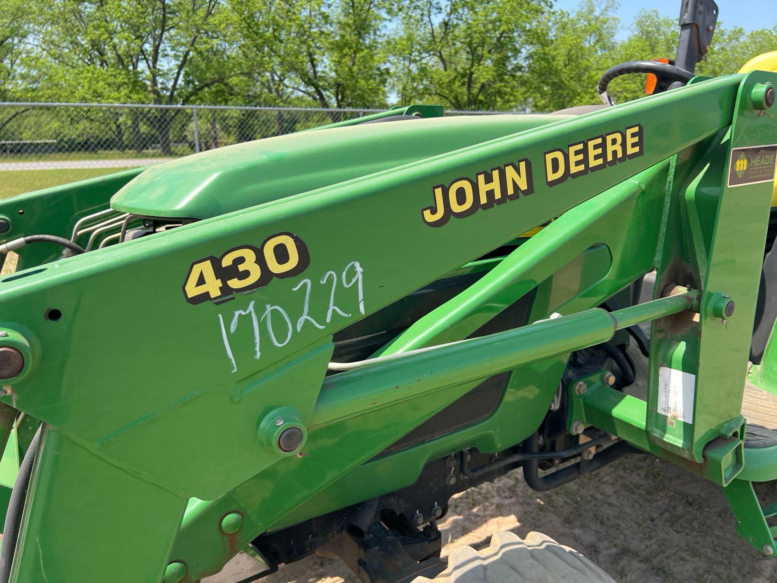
Give me the range from the camera to the 430 decal at pixel (245, 268). 5.3 feet
Next: overall length of the 430 decal at pixel (245, 268). 0.7 feet
How far apart are the loader pivot pin at pixel (283, 430) and the 430 decal at pixel (245, 268) in real space, point to point? 0.9 feet
Does the loader pivot pin at pixel (283, 430) fit in 0.3 feet of space side to side? (Y/N) Y
